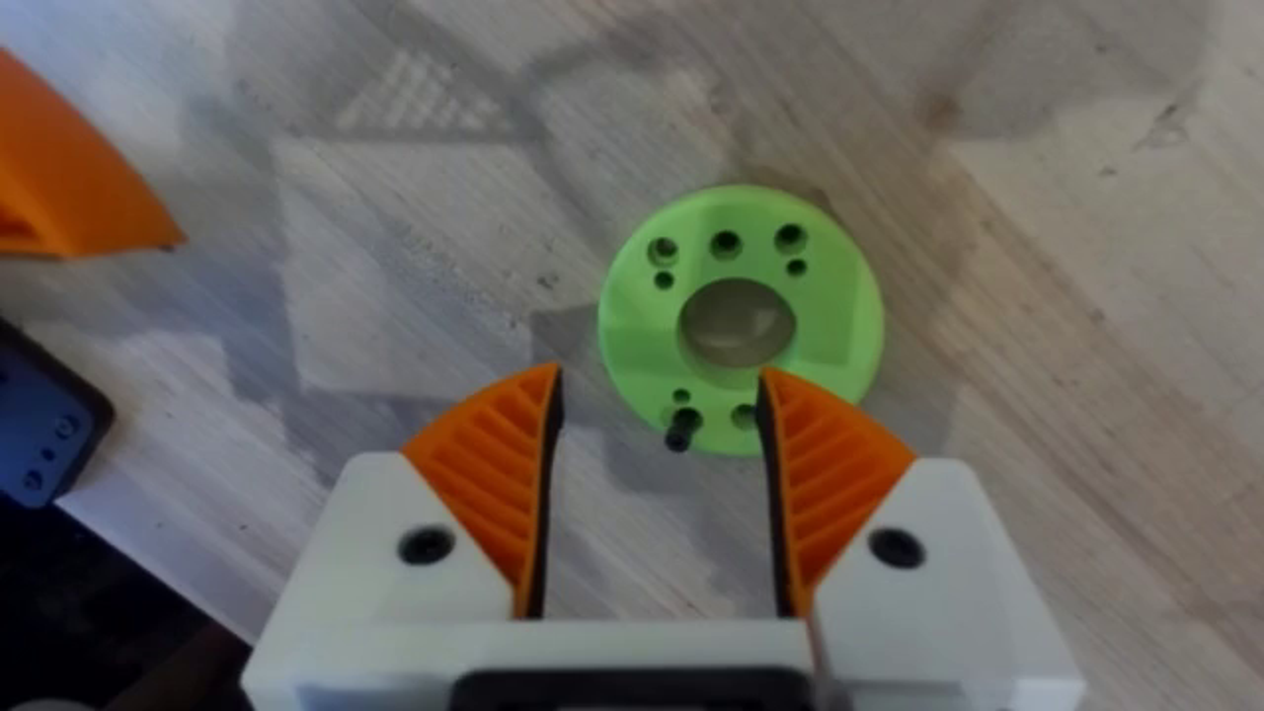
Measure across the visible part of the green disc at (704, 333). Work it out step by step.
Physical span: about 8.5 cm
Edge pixels: (613, 381), (858, 253)
Span in pixels = sqrt((858 - 613)^2 + (381 - 253)^2) = 276 px
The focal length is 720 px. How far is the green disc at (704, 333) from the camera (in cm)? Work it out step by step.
Distance from the camera = focal length * physical span / span in pixels = 720 * 8.5 / 276 = 22.2 cm
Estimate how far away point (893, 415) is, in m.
0.246
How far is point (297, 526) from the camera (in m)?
0.303
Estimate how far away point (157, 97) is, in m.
0.238
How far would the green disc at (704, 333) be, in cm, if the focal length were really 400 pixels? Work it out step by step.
Distance from the camera = focal length * physical span / span in pixels = 400 * 8.5 / 276 = 12.3 cm
